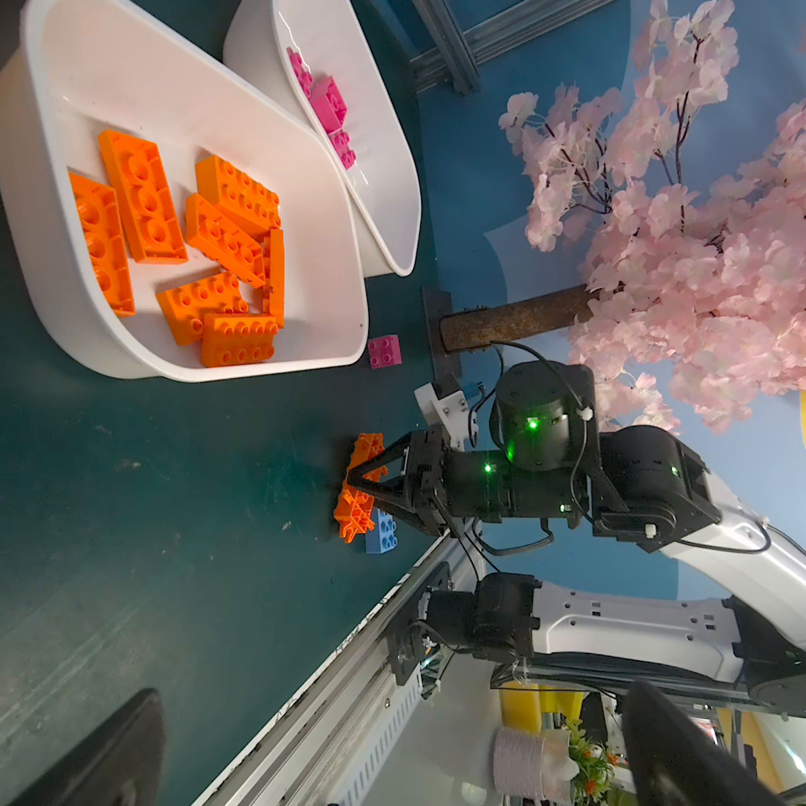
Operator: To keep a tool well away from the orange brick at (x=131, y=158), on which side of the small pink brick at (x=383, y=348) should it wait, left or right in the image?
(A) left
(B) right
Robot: B
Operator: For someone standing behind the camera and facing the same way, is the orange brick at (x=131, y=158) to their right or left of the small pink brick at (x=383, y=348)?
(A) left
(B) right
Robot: A
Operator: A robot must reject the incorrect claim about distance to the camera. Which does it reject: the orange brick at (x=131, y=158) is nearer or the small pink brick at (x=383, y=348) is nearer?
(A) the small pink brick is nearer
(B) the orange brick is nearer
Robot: A
